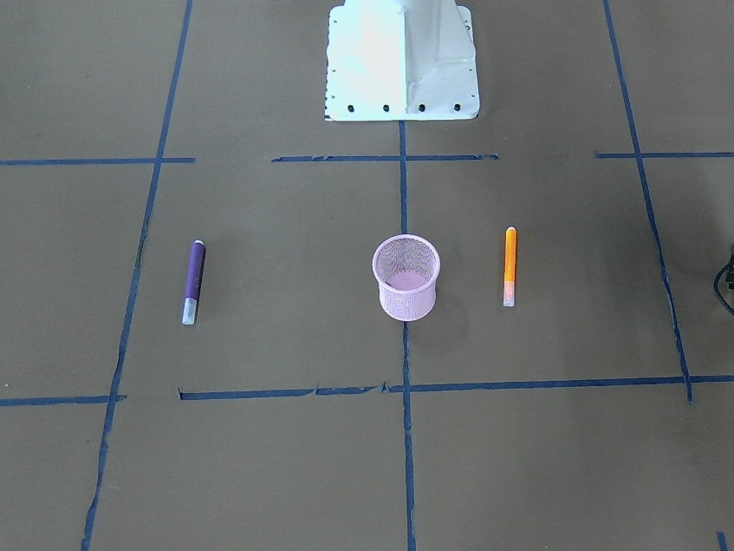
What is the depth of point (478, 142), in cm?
101.4
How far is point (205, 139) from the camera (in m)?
0.99
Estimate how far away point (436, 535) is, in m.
0.76
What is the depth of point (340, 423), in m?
0.81
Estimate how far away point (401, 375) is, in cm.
84.2
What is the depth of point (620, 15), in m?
1.15
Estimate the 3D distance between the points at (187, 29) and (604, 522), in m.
1.09
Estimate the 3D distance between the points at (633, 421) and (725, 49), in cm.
76.5
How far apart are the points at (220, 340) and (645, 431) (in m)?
0.61
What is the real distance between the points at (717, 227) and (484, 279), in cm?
39.5
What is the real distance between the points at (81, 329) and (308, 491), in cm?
40.4
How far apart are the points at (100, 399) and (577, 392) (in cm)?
65.4
